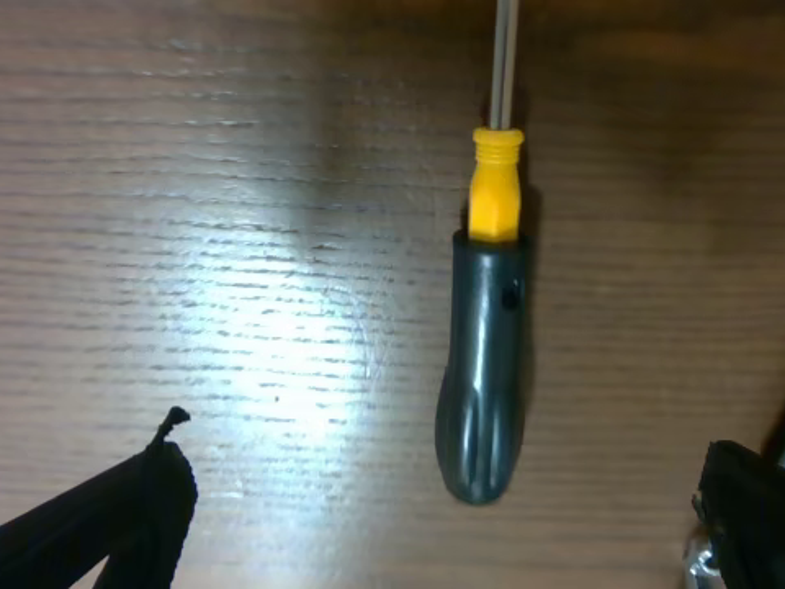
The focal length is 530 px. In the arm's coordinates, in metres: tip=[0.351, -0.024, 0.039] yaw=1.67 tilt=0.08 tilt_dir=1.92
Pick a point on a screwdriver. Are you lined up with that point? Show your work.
Screwdriver: pixel (481, 408)
Where the gripper would land: (427, 344)
Offset right in the picture ≈ 0.012 m
Offset up in the picture ≈ -0.007 m
Picture right, in the arm's axes = (cos(yaw), sin(yaw)) = (cos(1.67), sin(1.67)) = (-0.099, 0.995)
Picture up, in the arm's axes = (-sin(yaw), cos(yaw)) = (-0.995, -0.099)
Move = offset right * picture right + offset up * picture up = 0.012 * (-0.099, 0.995) + (-0.007) * (-0.995, -0.099) = (0.006, 0.013) m
Goal = tip + move = (0.351, -0.024) + (0.006, 0.013) = (0.357, -0.011) m
Length of the move = sqrt(0.006^2 + 0.013^2) = 0.014 m
Lined up (within 0.02 m)? 0.014 < 0.02, so yes
